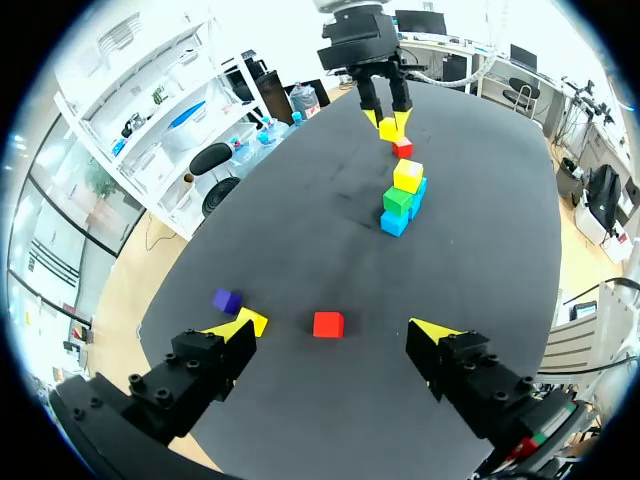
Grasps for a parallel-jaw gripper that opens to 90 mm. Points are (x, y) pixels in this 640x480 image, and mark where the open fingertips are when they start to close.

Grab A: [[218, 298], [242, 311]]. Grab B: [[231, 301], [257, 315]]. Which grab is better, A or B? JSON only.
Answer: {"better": "A", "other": "finger_hits_object"}

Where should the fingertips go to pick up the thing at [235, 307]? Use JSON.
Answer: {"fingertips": [[216, 312], [246, 297]]}

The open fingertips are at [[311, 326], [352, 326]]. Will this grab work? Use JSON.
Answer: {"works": true}

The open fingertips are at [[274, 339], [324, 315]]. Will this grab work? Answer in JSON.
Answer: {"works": false, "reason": "finger_hits_object"}

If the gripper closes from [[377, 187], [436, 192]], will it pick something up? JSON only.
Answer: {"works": true}

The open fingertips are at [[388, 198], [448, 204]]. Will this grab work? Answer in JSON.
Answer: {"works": false, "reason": "slips"}

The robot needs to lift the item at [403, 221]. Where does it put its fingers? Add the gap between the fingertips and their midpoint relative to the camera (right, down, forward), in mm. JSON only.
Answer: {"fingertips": [[391, 176], [425, 193]], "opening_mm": 56, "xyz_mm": [107, -82, 266]}

